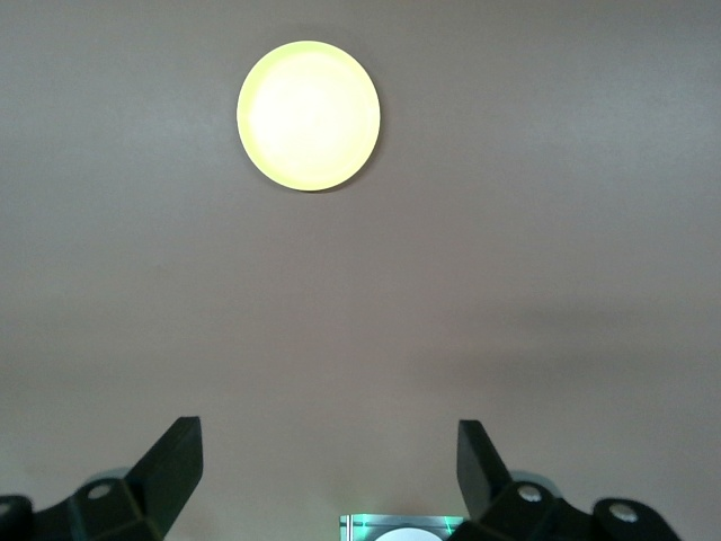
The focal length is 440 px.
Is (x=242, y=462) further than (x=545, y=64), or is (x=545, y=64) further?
(x=242, y=462)

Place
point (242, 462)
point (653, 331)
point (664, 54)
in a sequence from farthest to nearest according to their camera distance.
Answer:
point (242, 462) > point (653, 331) > point (664, 54)

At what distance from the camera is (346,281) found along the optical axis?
2.021ft

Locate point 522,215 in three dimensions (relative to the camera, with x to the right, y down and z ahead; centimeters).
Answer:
(21.6, -7.7, 59.2)

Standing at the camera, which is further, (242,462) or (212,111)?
(242,462)

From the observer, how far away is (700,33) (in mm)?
545

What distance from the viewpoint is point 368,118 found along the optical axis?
567 mm

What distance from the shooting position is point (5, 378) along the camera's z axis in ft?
2.160

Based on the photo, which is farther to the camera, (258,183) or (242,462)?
(242,462)

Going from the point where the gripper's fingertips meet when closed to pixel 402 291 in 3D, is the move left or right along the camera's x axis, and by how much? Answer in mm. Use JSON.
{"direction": "right", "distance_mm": 66}

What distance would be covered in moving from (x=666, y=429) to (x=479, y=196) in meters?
0.449

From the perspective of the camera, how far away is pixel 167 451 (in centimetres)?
12.5

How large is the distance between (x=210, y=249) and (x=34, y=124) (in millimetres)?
290

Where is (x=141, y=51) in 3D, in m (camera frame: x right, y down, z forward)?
(-0.292, -0.291, 0.569)

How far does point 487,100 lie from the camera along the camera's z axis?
22.33 inches

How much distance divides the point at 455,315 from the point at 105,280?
1.663 ft

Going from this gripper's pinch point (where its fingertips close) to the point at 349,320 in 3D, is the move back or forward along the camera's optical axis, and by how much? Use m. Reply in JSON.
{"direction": "forward", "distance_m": 0.462}

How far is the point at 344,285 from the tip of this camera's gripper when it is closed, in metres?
0.456

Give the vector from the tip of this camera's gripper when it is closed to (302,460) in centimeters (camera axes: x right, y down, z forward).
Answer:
(-8.3, 23.0, 50.5)

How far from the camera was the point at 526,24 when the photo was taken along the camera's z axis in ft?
1.801

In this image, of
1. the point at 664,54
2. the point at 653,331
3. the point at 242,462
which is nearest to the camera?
the point at 664,54

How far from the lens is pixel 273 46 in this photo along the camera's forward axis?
1.848 ft

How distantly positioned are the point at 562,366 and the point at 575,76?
397mm

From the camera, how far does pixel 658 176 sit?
57.7 cm

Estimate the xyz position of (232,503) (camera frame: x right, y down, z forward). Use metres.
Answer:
(-0.207, 0.367, 0.686)

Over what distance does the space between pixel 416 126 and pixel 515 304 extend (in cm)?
28.1

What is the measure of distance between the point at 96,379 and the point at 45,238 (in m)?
0.220
